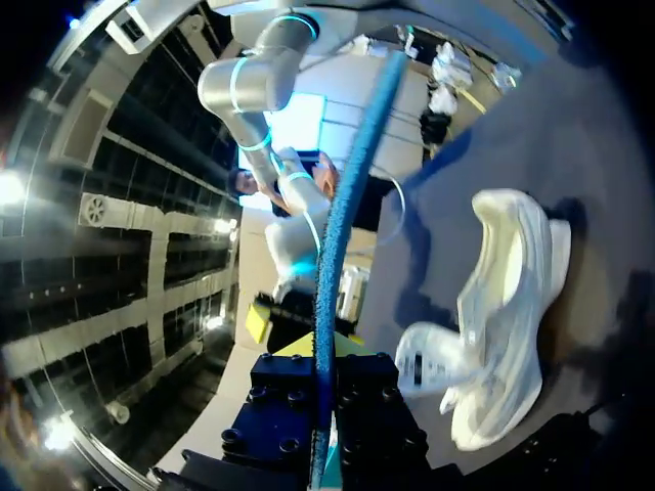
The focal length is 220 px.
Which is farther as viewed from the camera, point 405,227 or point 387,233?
point 387,233

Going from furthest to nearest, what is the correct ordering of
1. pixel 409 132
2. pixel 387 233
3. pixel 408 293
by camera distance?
pixel 409 132 → pixel 387 233 → pixel 408 293

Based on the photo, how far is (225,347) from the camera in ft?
18.92

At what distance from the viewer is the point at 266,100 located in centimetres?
30.7

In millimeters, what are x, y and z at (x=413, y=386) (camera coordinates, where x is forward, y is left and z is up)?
(142, -73, -112)

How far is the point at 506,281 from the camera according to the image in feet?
0.59

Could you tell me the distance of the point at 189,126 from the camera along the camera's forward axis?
3557 millimetres

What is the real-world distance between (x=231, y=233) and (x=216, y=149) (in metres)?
2.41

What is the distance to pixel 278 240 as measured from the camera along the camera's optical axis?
39.7 cm

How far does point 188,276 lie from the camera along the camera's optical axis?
4649 millimetres

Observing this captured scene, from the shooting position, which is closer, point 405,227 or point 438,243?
point 438,243

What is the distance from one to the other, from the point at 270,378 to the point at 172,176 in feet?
17.08

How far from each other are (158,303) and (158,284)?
43.6 cm

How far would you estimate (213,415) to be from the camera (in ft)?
5.13

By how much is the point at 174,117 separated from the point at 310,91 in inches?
132.02

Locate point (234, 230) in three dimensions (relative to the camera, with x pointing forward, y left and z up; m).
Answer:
(5.787, 2.588, 0.565)

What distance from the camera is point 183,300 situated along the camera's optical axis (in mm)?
4480
